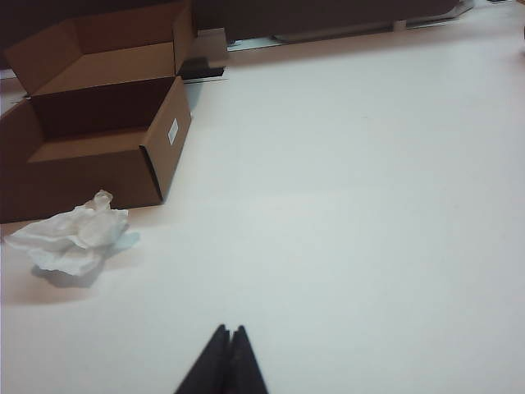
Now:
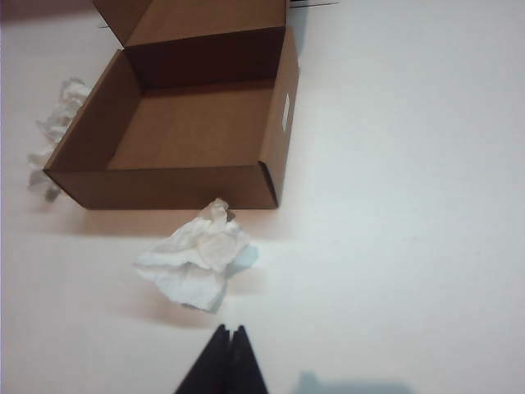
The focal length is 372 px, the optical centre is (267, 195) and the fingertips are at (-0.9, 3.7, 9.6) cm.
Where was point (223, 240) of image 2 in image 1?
[102, 218]
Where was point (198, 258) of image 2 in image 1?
[76, 239]
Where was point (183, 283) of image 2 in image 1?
[57, 260]
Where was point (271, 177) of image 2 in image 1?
[152, 165]
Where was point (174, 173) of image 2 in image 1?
[59, 165]
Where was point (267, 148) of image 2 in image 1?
[149, 137]
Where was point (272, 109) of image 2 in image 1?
[157, 116]
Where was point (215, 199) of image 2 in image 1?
[99, 190]
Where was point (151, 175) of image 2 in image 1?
[36, 169]
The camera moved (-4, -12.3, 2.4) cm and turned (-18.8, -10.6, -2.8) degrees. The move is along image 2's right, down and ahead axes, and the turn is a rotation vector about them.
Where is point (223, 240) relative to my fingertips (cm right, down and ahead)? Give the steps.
Same point in image 1: (102, 218)
Lens distortion: small
With the camera's turn undone = (102, 218) rotated by (18.8, 10.6, 2.8) degrees = (177, 89)
Parallax in y = 89 - 240 = -151 px
Pixels from centre = 89 - 195 = -106 px
Depth = (focal length * move down - pixels from centre * move ahead) / parallax = (372 * (-12.3) - (-106) * 2.4) / (-151) = (-4575.6 - (-254.4)) / (-151) = -4321.2 / (-151) = 28.6 cm
Right of the camera = (x - centre x) * depth / focal length = (223 - 267) * 28.6 / 372 = -3.4 cm
Down from the camera = (y - centre y) * depth / focal length = (240 - 195) * 28.6 / 372 = 3.5 cm
Offset = (right, down, depth) - fingertips = (-3.4, 3.5, 28.6) - (-0.9, 3.7, 9.6) = (-2.5, -0.2, 19.0) cm
Between the fingers? no
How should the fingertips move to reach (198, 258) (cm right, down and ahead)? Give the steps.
Same point in image 1: (76, 239)
Lens distortion: small
With the camera's turn undone = (76, 239) rotated by (18.8, 10.6, 2.8) degrees = (155, 109)
Parallax in y = 109 - 258 = -149 px
Pixels from centre = 109 - 195 = -86 px
Depth = (focal length * move down - pixels from centre * move ahead) / parallax = (372 * (-12.3) - (-86) * 2.4) / (-149) = (-4575.6 - (-206.4)) / (-149) = -4369.2 / (-149) = 29.3 cm
Right of the camera = (x - centre x) * depth / focal length = (198 - 267) * 29.3 / 372 = -5.4 cm
Down from the camera = (y - centre y) * depth / focal length = (258 - 195) * 29.3 / 372 = 5.0 cm
Offset = (right, down, depth) - fingertips = (-5.4, 5.0, 29.3) - (-0.9, 3.7, 9.6) = (-4.5, 1.3, 19.7) cm
Between the fingers? no
